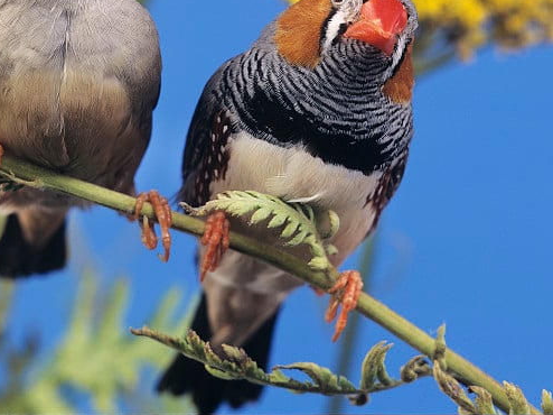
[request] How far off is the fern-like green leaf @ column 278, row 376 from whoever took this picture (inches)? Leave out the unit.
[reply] 13.4
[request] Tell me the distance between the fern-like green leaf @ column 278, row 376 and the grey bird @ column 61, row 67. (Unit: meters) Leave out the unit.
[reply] 0.092
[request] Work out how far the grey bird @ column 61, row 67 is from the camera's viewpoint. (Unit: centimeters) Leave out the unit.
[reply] 39.4
